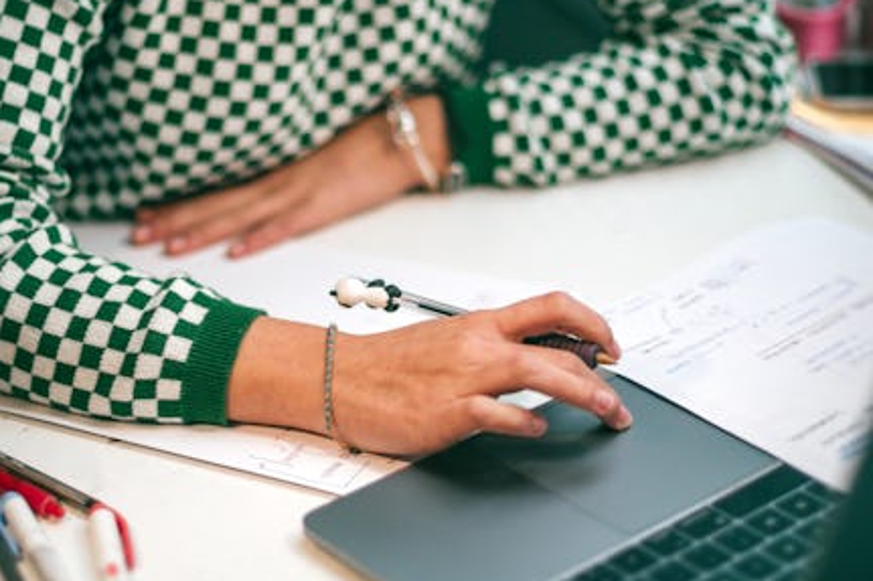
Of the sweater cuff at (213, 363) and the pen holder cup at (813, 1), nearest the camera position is the sweater cuff.
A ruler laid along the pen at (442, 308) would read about 16.5 cm.
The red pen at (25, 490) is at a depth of 103.1 cm.
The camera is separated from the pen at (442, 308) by 114.4 cm.
